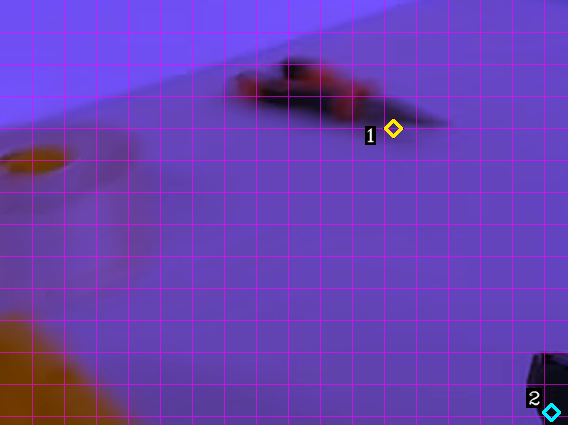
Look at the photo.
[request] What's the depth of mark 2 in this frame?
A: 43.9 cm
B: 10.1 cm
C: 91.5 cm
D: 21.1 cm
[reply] B
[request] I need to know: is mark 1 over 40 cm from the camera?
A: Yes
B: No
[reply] A
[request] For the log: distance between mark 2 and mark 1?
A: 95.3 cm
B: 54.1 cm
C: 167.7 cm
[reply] B
